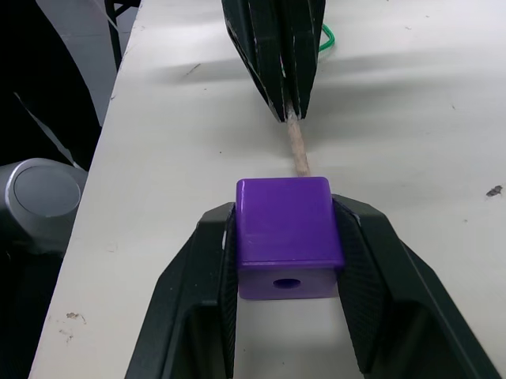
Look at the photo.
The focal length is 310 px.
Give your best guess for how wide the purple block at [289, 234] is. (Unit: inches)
1.1 in.
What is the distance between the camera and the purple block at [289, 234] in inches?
3.2 in.
